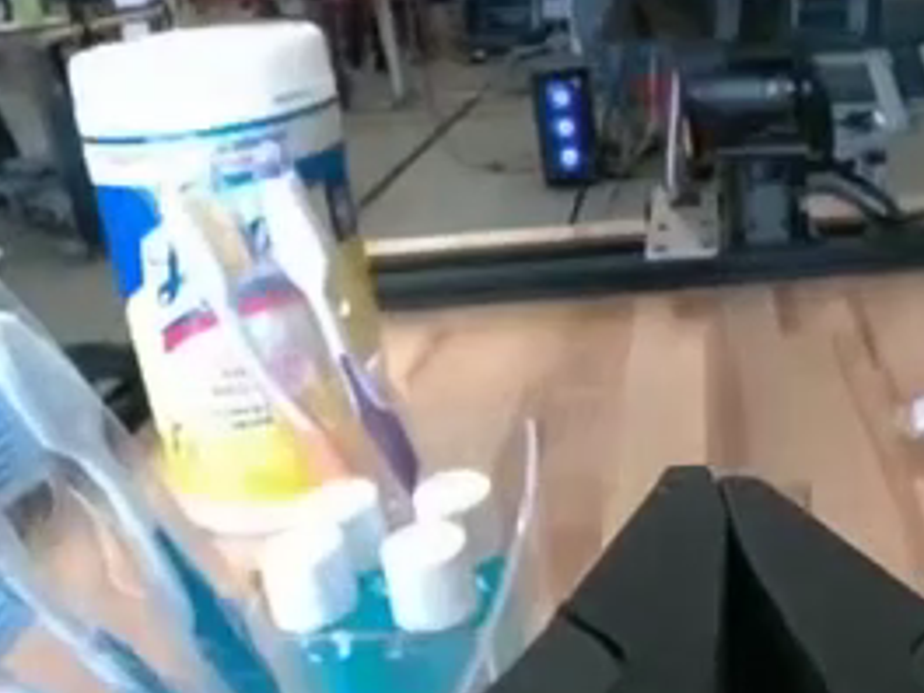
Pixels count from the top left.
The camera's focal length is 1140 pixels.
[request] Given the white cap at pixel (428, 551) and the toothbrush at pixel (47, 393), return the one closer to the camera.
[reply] toothbrush
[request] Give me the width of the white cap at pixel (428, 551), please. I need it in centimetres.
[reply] 2.3
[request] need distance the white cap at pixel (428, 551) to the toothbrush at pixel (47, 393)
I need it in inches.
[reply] 4.5
